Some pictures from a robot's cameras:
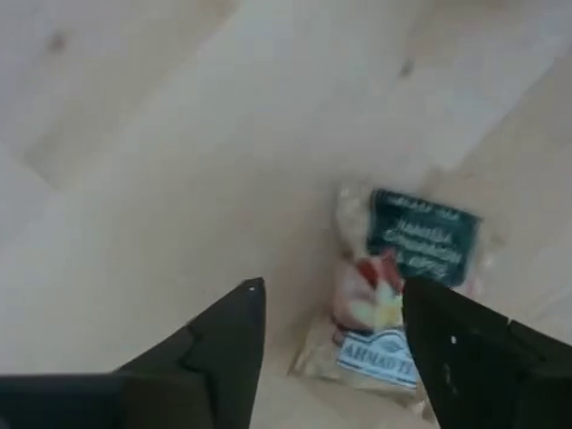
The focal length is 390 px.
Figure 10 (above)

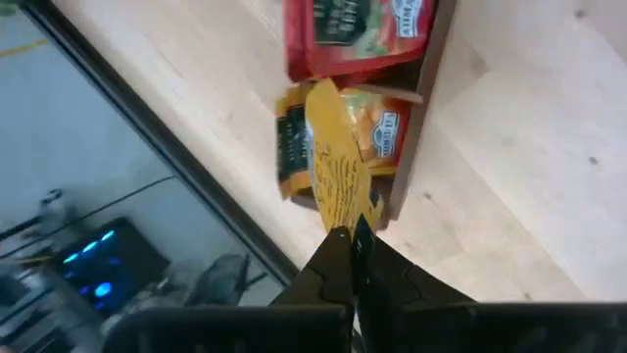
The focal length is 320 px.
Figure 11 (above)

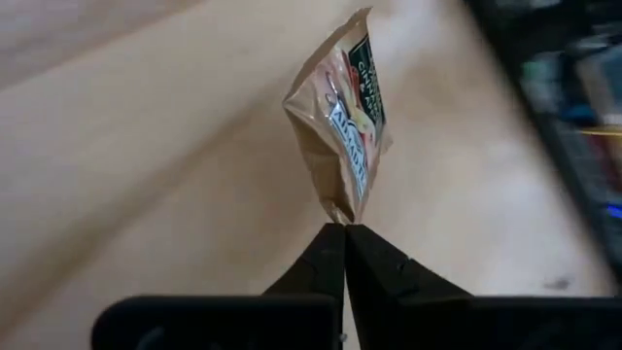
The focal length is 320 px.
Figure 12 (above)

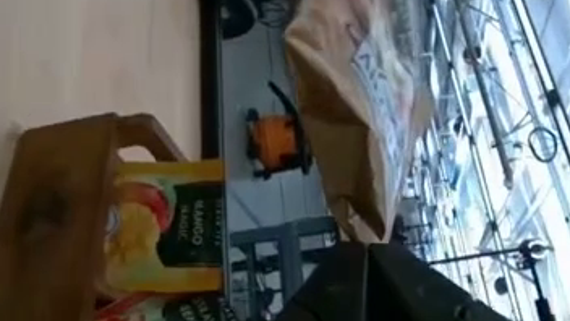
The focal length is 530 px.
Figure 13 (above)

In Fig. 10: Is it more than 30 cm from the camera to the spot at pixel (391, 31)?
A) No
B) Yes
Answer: A) No
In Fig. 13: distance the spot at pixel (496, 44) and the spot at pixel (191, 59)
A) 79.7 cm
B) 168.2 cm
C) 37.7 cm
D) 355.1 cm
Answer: D) 355.1 cm
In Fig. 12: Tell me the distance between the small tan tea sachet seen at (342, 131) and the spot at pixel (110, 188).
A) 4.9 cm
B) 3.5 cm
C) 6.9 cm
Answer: C) 6.9 cm
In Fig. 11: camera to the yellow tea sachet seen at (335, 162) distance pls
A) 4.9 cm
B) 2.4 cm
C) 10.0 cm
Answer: C) 10.0 cm
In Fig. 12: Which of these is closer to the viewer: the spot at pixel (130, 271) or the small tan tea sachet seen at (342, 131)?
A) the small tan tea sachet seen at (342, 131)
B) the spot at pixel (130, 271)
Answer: B) the spot at pixel (130, 271)
